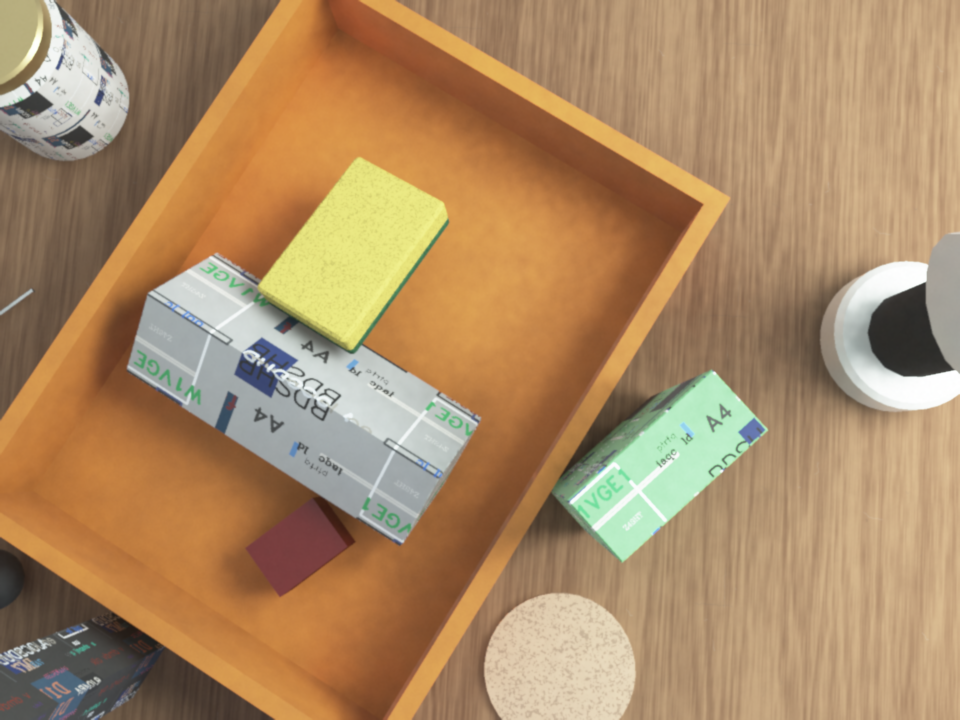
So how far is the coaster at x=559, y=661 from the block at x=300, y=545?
It's about 7.2 inches.
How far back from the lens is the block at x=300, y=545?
Around 23.4 inches.
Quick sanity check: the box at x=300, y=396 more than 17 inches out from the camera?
yes
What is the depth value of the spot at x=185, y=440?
Estimated at 25.1 inches.
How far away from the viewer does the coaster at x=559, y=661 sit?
24.3 inches, roughly.
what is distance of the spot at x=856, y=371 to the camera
Close to 23.6 inches.
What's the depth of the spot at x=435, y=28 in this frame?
That's 23.2 inches.
